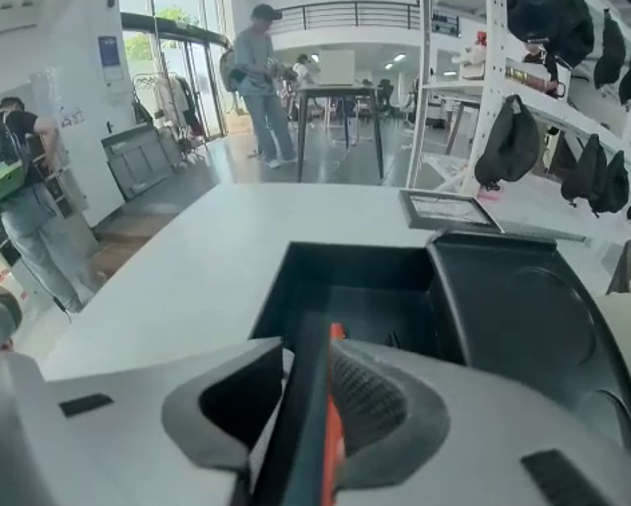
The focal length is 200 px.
Tell me if the spot at pixel (161, 255) is farther away than the box located at (348, 292). Answer in JSON. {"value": true}
What distance separates the box located at (348, 292) from the spot at pixel (249, 157), in cm? Roughly is fine. Answer in JSON. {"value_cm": 286}
Need depth of the spot at pixel (249, 157) from the camera. (Unit: cm) Roughly is fine. Answer in JSON. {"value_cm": 252}
Not the pixel distance, the real one: how far is the spot at pixel (487, 201) from the spot at pixel (161, 255), in cm? Roughly is fine. Answer in JSON. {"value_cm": 82}
Between the spot at pixel (158, 358) and the spot at pixel (487, 201), how much farther out is the latter, in cm? Roughly is fine. Answer in JSON. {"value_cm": 35}
Compute the depth of the spot at pixel (341, 177) in camera coordinates. (Unit: cm) Roughly is fine. Answer in JSON. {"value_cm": 173}
which is nearer, the spot at pixel (388, 244) or the spot at pixel (476, 276)
Answer in JSON. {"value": "spot at pixel (476, 276)"}
